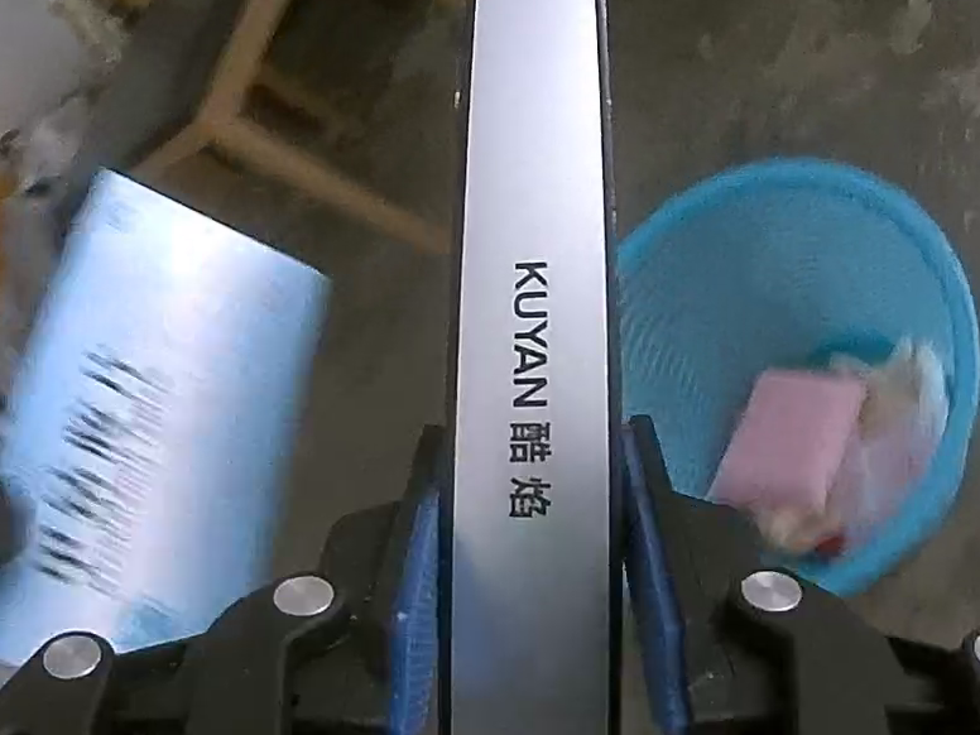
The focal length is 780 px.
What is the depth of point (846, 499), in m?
0.475
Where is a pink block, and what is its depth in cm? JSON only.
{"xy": [789, 450], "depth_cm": 51.7}
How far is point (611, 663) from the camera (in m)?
0.093
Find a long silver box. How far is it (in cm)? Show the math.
Pixel: (537, 311)
Edges: (453, 395), (615, 397)
Size in pixels = √((615 − 453)² + (397 − 395)²) = 162 px
Actual size ≈ 2.2 cm
Depth = focal length × actual size ÷ size in pixels = 780 × 2.2 ÷ 162 = 10.6 cm
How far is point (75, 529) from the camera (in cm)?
15.7
